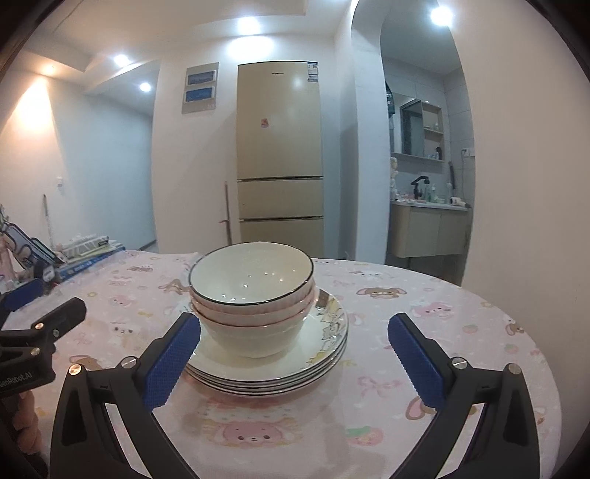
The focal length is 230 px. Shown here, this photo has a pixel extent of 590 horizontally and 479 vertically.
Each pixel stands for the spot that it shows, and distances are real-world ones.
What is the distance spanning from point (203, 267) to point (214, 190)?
1691 mm

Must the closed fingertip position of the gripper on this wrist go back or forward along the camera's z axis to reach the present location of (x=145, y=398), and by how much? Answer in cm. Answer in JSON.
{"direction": "back", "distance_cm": 7.9}

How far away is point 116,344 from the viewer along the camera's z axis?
22.0cm

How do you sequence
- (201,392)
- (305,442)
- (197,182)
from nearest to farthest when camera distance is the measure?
(305,442) < (201,392) < (197,182)

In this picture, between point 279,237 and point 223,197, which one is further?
point 223,197

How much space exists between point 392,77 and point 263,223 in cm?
188.0

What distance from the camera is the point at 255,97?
3.791 feet

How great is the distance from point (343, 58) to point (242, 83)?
2.914 ft

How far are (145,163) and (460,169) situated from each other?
4297 mm

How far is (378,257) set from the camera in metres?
1.561

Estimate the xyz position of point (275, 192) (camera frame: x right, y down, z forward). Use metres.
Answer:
(-0.113, -0.334, 1.330)

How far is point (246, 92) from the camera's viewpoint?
1.142 metres

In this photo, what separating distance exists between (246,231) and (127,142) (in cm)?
281.9

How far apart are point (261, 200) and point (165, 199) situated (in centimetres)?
104.4

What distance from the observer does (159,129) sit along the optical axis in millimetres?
1572

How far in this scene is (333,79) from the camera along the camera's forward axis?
5.087 feet

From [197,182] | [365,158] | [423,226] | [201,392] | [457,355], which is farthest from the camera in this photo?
[197,182]

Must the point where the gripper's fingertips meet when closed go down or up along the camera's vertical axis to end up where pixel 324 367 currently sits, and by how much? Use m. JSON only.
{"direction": "down", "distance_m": 0.069}

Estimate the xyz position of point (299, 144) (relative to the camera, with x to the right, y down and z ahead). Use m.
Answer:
(0.028, -0.619, 1.257)

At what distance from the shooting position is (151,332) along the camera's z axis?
0.257m

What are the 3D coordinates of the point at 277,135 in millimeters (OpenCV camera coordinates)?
(-104, -679, 1233)

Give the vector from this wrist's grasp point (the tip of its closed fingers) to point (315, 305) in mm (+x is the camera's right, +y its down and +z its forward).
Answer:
(27, 39, 166)

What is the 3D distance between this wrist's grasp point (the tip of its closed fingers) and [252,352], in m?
0.084

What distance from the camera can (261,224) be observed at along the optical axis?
136.7cm

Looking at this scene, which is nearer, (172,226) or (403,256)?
(403,256)

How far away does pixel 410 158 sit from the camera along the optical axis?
1.774m

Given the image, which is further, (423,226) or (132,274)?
(423,226)
